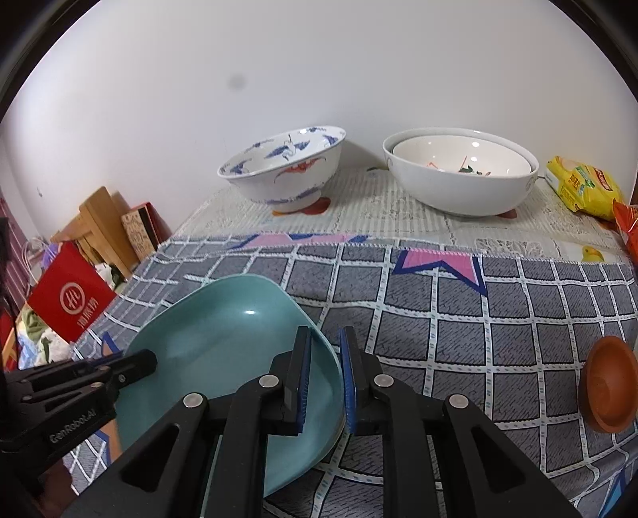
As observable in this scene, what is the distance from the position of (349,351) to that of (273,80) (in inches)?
16.42

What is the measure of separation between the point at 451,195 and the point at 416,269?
0.266 feet

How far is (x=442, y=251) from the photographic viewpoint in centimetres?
19.7

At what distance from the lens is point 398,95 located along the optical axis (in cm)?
28.8

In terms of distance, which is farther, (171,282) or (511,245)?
(171,282)

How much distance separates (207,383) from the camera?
137mm

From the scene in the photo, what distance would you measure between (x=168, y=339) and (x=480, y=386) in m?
0.215

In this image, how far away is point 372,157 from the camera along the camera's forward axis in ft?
1.209

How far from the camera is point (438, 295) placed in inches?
6.85

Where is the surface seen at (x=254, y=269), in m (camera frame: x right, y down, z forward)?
(-0.065, -0.002, 0.222)

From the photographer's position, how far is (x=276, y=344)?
5.55 inches

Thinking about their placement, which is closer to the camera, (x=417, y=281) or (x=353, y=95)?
(x=417, y=281)

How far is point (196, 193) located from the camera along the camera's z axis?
505 millimetres

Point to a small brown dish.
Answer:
[608, 385]

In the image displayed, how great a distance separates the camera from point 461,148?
288 mm

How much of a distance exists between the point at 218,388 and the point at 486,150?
1.344 feet

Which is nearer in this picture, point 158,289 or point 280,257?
point 280,257

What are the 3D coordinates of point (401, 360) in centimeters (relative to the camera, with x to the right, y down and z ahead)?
(5.0, 5.8, 14.8)
